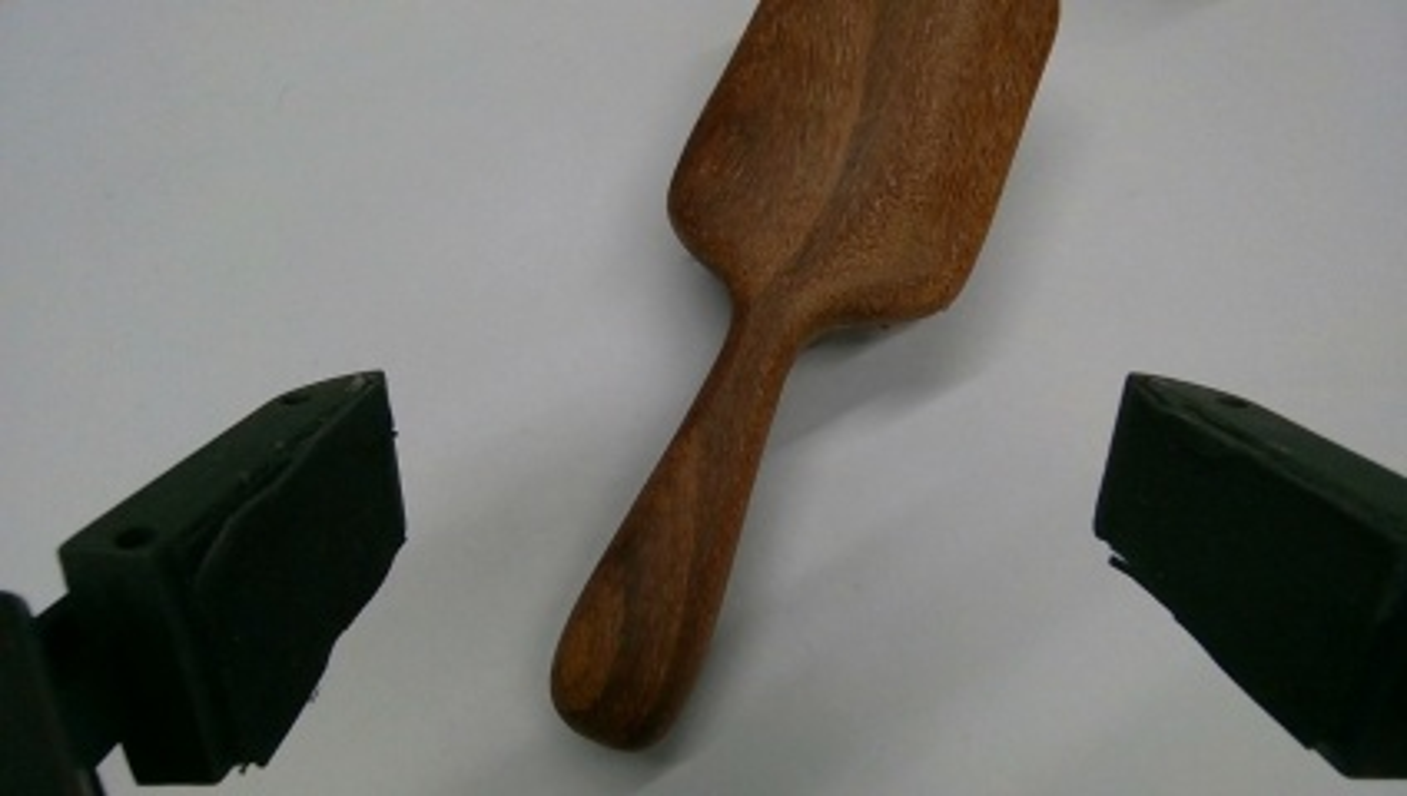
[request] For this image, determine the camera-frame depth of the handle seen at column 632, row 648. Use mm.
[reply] The distance between the lens and the handle seen at column 632, row 648 is 149 millimetres.
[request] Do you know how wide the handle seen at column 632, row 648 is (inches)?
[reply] Side to side, the width of the handle seen at column 632, row 648 is about 1.0 inches.
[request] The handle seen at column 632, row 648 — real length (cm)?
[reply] Physically, the handle seen at column 632, row 648 is about 10.1 centimetres in length.
